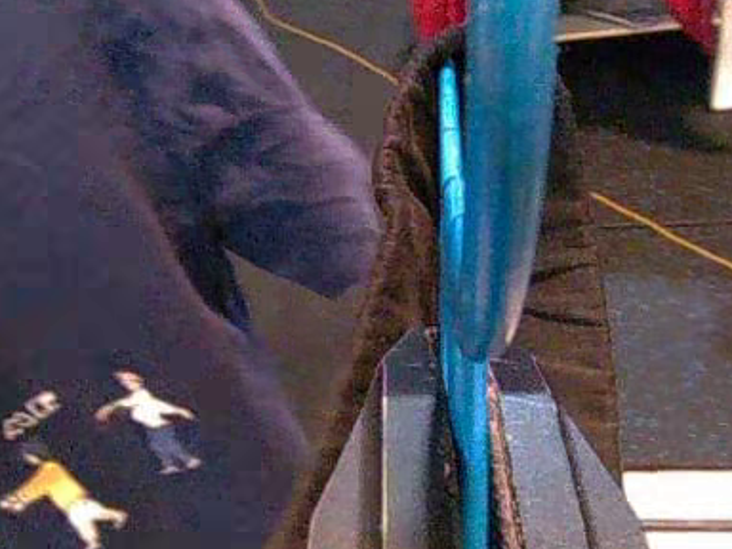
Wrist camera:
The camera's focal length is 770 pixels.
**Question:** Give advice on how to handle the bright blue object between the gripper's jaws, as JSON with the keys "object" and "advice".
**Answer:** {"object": "blue hanger", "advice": "Grip it firmly but without crushing it, and move it slowly so that it doesn't twist or snag the nearby fabric."}

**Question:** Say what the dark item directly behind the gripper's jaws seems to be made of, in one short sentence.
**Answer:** It seems to be made of fabric.

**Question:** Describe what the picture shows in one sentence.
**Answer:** A gripper with grey jaws is at a blue hanger in front of a dark brown or black garment, with a navy shirt printed with small figures on the left and a dark floor crossed by a yellow line behind.

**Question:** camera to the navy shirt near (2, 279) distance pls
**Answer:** 0.312 metres

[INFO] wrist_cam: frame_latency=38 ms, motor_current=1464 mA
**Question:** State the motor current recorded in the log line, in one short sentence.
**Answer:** The motor current is 1464 mA.

